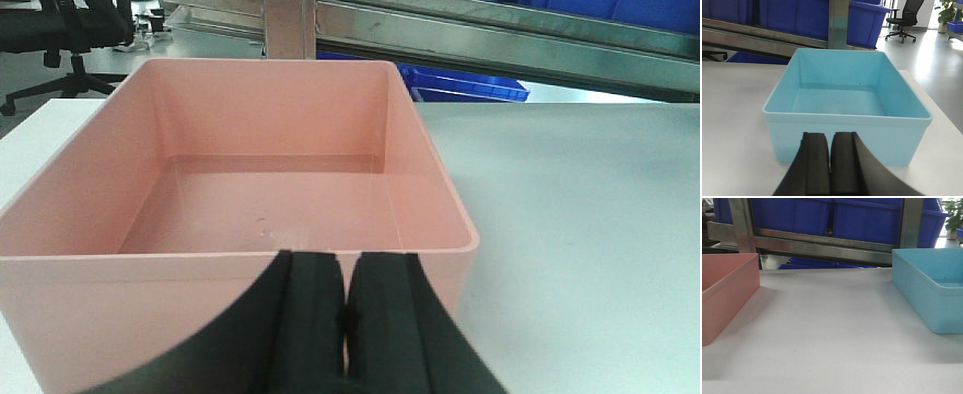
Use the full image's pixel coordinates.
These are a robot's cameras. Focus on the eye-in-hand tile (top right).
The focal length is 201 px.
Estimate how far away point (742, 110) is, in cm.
45.4
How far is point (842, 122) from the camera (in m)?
0.292
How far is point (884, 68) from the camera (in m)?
0.513
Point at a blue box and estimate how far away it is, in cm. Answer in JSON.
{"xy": [885, 138], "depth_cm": 30.5}
